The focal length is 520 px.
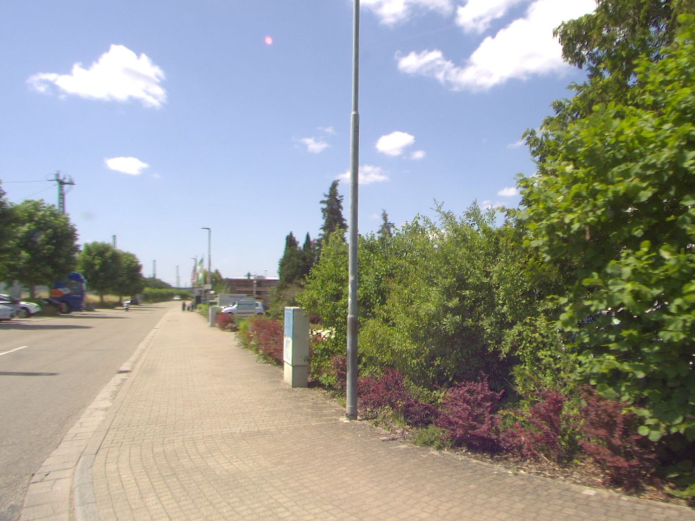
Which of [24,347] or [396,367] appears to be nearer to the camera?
[396,367]

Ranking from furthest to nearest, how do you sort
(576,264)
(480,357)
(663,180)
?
(480,357)
(576,264)
(663,180)

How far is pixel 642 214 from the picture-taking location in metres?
4.27

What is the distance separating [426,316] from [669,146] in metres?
2.90

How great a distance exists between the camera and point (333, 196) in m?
31.6

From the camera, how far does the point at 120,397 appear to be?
8.58m

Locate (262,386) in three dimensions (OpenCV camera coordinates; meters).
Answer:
(-1.48, 2.15, 9.42)

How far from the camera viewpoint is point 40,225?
43.9 metres

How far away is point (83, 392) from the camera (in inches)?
367

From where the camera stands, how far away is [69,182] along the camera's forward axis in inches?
2468

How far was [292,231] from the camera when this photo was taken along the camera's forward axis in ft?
107

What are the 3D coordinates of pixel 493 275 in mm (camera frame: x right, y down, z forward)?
(1750, 176, 6100)

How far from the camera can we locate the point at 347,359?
8071 millimetres

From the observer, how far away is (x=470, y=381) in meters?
6.07

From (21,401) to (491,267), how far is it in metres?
7.28

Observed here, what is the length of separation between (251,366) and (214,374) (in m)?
1.25

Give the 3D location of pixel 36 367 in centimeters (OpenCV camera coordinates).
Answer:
(-674, 229, 1230)

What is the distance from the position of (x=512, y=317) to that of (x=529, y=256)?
68 cm

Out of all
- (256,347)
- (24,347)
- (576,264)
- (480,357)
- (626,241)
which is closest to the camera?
(626,241)

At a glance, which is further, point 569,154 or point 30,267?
point 30,267

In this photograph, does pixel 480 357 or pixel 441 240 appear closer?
pixel 441 240

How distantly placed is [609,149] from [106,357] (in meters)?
13.9

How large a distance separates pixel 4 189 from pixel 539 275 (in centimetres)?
3246
